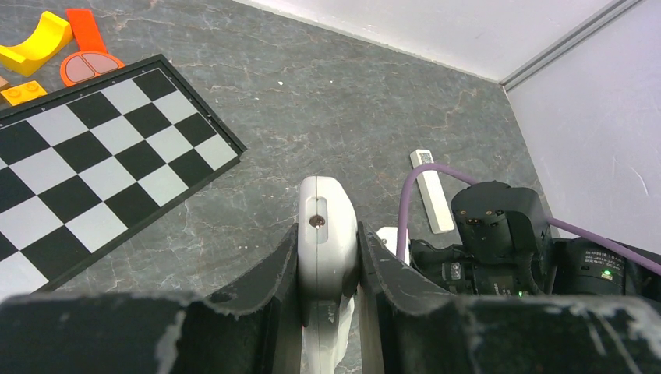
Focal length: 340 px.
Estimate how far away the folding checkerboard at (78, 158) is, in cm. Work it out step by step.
Physical size ≈ 16.2 cm
Edges: (37, 99), (131, 235)
Size in the image = sqrt((131 - 37)^2 + (235 - 99)^2) = 165 px
Distance from the camera = focal length * physical size / size in the image = 340 * 16.2 / 165 = 33.4 cm
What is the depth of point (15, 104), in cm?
33.2
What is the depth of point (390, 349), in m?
0.06
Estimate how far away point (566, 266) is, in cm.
28.6
